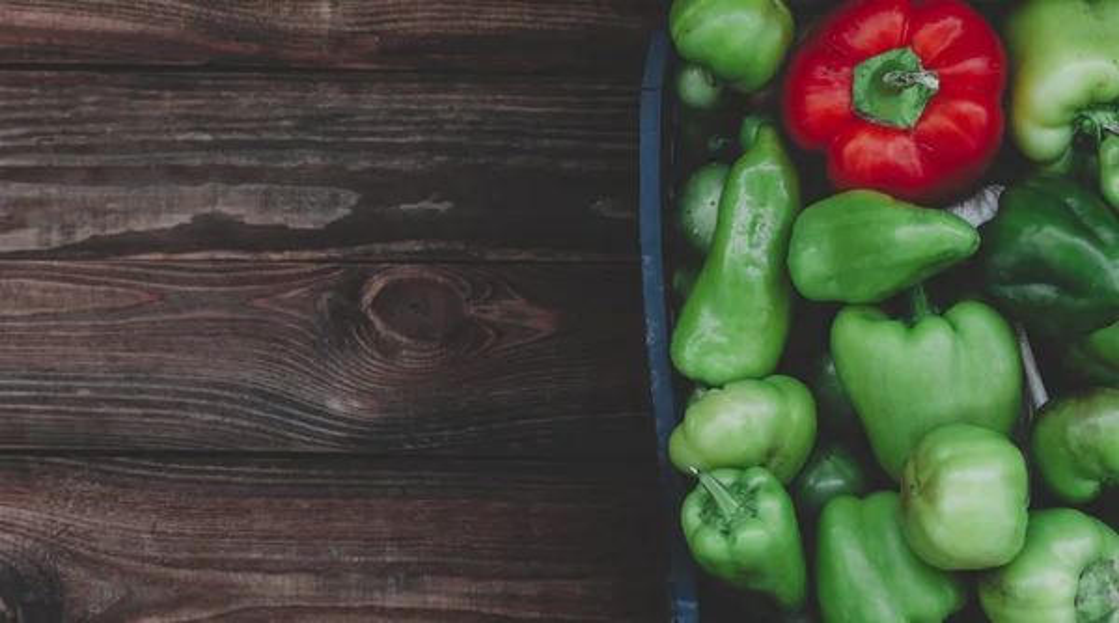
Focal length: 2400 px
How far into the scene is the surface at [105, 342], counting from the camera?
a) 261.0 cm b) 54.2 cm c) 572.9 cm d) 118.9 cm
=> d
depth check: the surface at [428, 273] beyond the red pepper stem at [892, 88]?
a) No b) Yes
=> b
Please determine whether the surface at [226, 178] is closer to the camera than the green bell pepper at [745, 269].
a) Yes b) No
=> b
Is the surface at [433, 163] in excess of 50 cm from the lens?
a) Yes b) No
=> a
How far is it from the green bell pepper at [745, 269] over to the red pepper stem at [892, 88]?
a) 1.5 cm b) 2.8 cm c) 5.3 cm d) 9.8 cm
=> d
